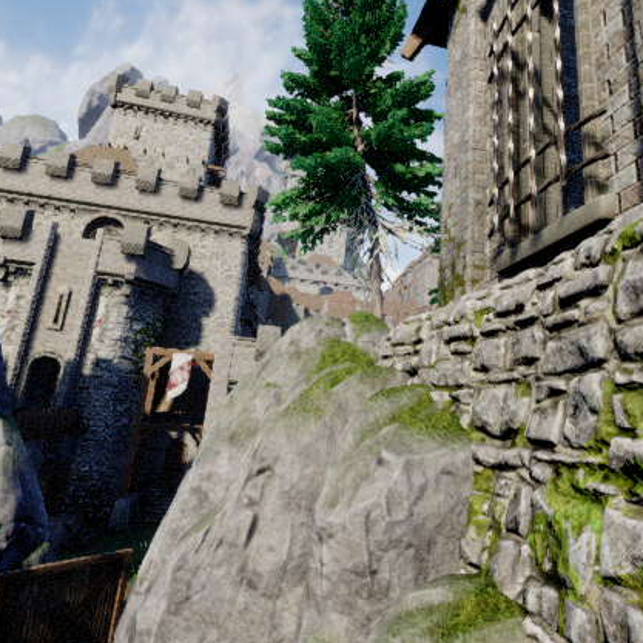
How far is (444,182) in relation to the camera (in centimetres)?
726

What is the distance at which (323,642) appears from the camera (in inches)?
160

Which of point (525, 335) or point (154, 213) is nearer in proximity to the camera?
point (525, 335)

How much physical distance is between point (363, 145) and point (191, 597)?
11204mm

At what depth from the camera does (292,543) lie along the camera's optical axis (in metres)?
4.98

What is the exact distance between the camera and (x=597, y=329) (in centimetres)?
307

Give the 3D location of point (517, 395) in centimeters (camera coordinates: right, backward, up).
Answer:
(163, -403, -60)

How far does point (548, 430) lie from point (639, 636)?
4.47 feet

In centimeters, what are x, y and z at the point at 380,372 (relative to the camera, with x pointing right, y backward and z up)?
(78, -643, -63)

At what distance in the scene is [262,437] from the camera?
18.6ft

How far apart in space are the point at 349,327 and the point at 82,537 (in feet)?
75.3

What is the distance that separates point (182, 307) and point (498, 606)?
35173mm

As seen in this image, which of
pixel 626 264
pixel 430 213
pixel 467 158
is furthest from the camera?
pixel 430 213

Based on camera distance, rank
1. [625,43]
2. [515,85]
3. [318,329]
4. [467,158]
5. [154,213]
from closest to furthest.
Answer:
[625,43] → [515,85] → [467,158] → [318,329] → [154,213]

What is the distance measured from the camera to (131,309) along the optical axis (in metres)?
32.5

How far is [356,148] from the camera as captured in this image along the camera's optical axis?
13430mm

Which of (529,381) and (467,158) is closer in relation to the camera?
(529,381)

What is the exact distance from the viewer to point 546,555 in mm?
3094

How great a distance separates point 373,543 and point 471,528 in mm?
865

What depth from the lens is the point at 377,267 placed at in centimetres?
1270

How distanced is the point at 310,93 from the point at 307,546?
12.8 meters

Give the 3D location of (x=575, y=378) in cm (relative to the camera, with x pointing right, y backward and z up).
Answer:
(173, -325, -38)

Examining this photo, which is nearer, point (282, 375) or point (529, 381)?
point (529, 381)
